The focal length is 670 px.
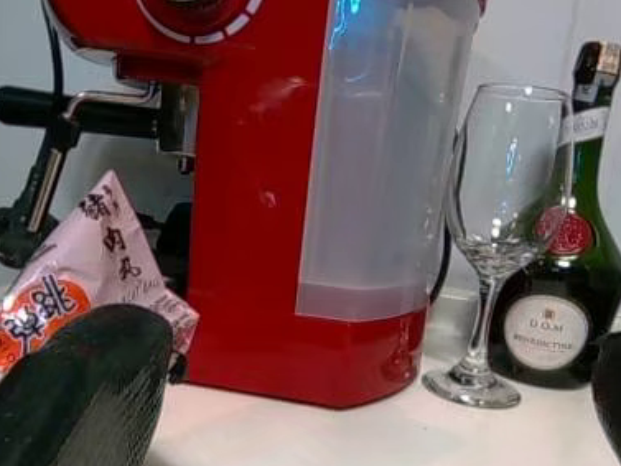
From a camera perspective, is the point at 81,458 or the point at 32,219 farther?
the point at 32,219

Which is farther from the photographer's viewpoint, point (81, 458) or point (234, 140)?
point (234, 140)

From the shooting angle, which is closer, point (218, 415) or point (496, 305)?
point (218, 415)

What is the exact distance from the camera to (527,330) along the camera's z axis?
0.443m

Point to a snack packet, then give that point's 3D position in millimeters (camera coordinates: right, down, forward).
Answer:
(56, 305), at (-67, 20, 176)

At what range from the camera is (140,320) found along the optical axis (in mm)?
91

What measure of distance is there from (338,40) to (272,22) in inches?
1.42

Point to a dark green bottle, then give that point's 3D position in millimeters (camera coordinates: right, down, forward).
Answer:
(569, 270), at (175, 26, 441)

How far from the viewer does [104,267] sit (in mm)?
193

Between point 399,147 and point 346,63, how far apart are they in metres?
0.054

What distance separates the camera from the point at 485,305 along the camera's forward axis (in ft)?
1.410

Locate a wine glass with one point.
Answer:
(494, 237)

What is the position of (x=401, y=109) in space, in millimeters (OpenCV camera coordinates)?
(50, -68, 369)

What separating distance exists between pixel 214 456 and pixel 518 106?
0.268m

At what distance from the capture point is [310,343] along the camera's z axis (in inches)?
14.66

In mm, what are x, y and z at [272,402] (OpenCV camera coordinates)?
(-22, 99, 377)

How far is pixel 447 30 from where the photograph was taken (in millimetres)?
380

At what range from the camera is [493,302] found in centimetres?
43.0

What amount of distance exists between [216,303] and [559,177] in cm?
22.6

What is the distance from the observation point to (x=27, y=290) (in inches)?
6.87
